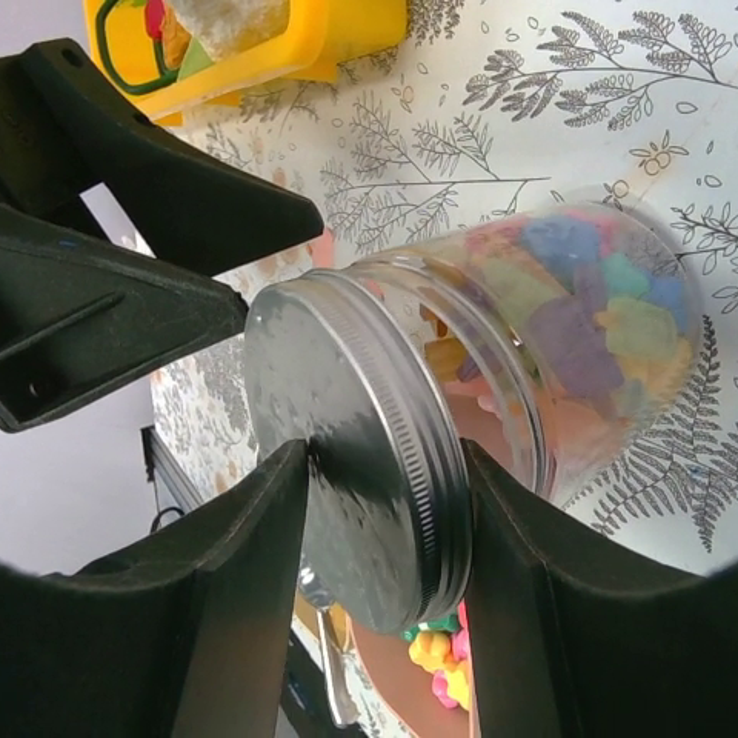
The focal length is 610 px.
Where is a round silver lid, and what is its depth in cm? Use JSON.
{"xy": [335, 377], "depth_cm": 12.5}
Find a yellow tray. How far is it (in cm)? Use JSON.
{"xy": [329, 31], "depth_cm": 24.4}
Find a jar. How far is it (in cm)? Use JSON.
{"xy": [534, 337], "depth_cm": 14.2}
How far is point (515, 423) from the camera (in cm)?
13.5
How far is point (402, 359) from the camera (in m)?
0.12
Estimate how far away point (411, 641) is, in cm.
34.1
